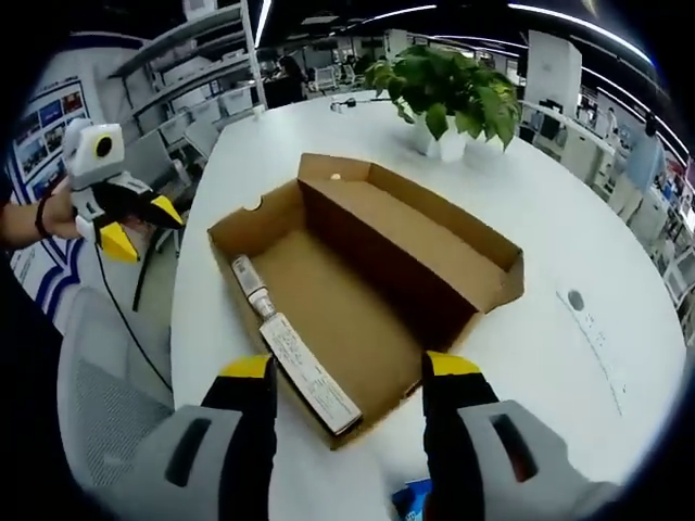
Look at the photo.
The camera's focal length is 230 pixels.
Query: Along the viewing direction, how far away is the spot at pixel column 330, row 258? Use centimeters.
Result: About 32.2 centimeters.
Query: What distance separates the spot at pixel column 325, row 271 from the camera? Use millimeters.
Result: About 309 millimeters.
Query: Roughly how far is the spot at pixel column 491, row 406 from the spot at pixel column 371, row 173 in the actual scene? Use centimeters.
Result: About 39.6 centimeters.
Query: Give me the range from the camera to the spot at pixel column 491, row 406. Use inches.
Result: About 2.0 inches.
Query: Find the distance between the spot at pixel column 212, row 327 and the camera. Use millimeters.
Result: About 266 millimeters.
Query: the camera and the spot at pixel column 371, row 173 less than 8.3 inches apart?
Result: Nope.
